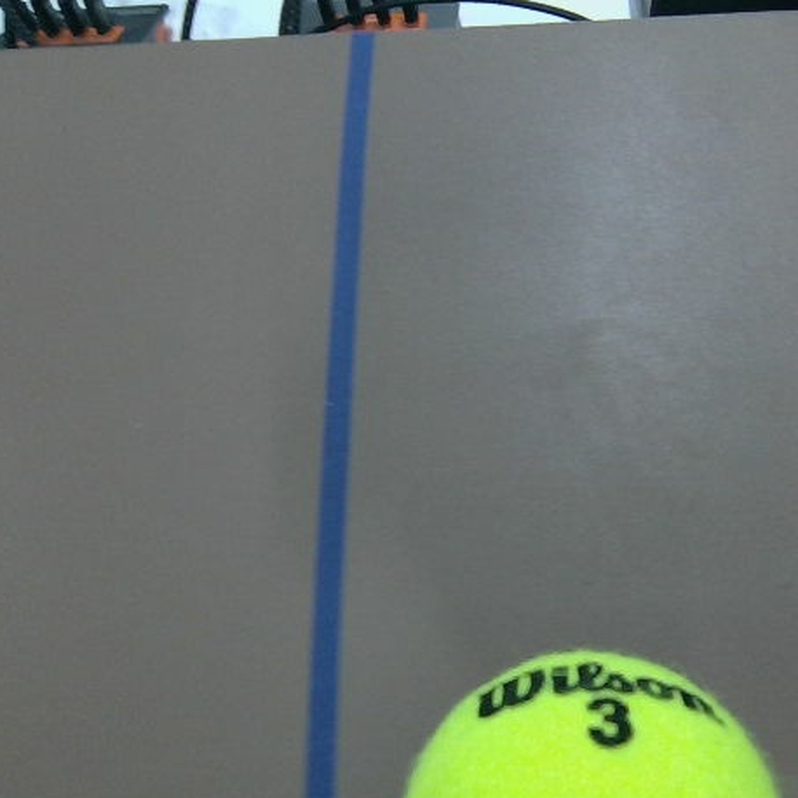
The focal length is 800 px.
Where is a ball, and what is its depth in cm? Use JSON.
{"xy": [582, 741], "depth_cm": 12.6}
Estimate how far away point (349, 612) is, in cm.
29.4
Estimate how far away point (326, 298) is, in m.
0.330
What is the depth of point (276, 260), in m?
0.337
